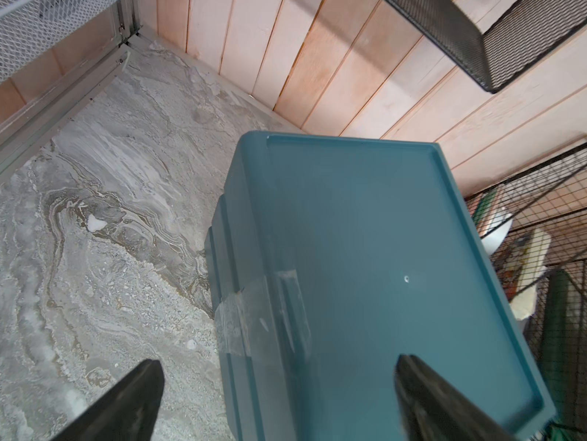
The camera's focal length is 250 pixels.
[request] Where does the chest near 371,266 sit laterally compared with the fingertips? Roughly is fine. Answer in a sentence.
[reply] Centering the tool tip on the chest near 371,266 calls for a sideways translation of 0.06 m right.
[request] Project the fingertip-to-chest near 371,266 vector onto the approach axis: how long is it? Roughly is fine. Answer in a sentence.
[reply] In the gripper's forward direction, the gap from the tips to the chest near 371,266 measures 0.06 m.
